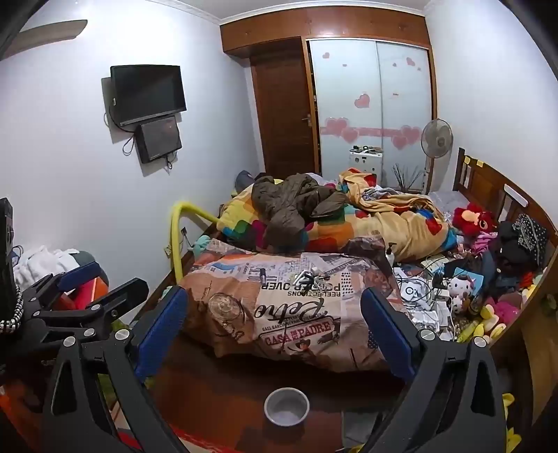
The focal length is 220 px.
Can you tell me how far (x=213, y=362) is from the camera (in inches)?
40.34

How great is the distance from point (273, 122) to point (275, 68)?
0.876 m

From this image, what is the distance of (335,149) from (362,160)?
470mm

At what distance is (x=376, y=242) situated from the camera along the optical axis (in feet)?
3.146

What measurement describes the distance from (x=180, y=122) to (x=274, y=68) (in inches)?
73.59

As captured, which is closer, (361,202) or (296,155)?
(361,202)

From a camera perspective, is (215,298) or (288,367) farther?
(288,367)

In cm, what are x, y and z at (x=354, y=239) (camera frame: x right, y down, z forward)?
(40.6, 4.5, 100.3)

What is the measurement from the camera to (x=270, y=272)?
3.138 ft

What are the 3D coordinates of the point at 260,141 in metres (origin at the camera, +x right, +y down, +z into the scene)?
(-0.184, -1.423, 3.215)

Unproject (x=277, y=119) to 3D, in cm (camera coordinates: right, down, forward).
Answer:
(8.3, -168.2, 295.3)

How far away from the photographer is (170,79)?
1251 mm

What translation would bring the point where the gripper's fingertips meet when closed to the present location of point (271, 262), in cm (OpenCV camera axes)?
(-0.5, 11.3, 88.7)

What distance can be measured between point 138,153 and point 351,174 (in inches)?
61.15

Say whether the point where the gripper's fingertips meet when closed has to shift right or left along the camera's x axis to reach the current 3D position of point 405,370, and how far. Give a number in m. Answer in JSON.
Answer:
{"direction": "right", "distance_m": 0.062}

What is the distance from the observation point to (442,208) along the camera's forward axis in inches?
50.24

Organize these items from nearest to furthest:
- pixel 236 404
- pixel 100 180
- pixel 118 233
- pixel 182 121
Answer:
pixel 236 404
pixel 100 180
pixel 118 233
pixel 182 121

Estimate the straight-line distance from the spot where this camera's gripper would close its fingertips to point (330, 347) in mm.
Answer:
713

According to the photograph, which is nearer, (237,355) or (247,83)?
(237,355)

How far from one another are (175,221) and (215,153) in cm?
99.3

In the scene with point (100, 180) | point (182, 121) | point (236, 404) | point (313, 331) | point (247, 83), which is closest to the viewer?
point (313, 331)

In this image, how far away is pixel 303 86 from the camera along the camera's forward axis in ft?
8.341

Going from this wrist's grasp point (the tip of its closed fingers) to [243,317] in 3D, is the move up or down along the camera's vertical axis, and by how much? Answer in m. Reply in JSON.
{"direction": "down", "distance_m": 0.306}

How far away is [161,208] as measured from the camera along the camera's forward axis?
1514 millimetres

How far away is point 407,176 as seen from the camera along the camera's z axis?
88.31 inches

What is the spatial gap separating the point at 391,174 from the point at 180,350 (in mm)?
2769

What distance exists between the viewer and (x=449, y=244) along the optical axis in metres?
0.932
